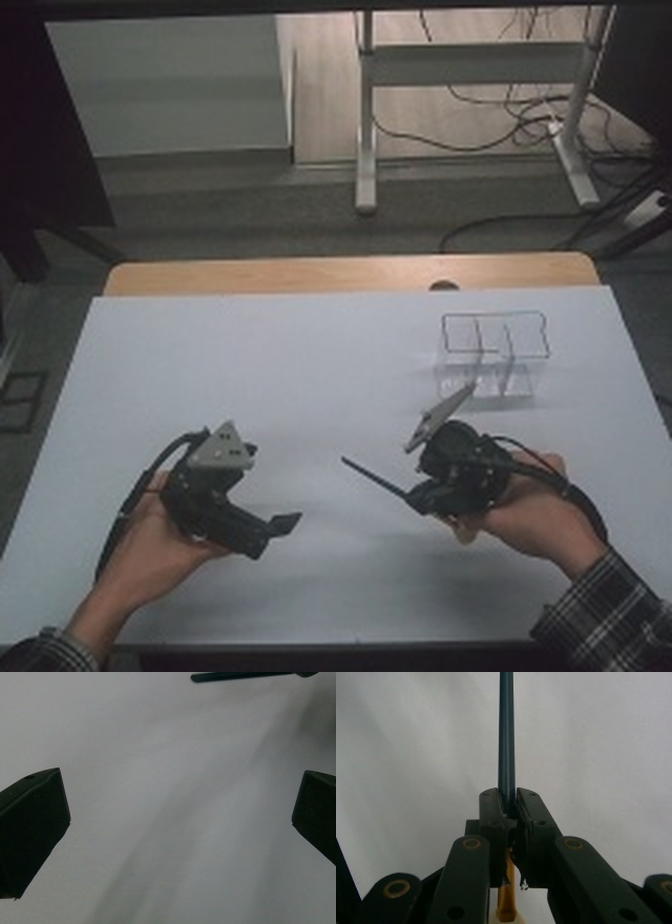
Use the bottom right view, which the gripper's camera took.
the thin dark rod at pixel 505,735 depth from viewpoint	90 mm
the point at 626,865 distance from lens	163 mm
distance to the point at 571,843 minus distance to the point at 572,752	-102 mm
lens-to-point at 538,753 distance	177 mm
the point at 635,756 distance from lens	174 mm
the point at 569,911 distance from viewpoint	63 mm
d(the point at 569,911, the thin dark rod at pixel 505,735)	64 mm
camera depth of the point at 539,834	77 mm
